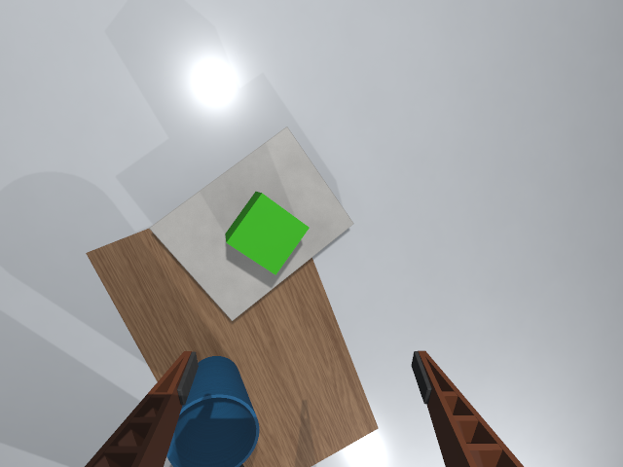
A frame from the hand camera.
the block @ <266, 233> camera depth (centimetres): 33
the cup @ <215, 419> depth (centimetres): 40
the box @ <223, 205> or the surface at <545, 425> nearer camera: box @ <223, 205>
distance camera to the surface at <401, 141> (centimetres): 45
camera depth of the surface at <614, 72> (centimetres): 52
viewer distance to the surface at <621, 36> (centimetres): 51
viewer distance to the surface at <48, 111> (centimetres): 34
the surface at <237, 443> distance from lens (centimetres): 36
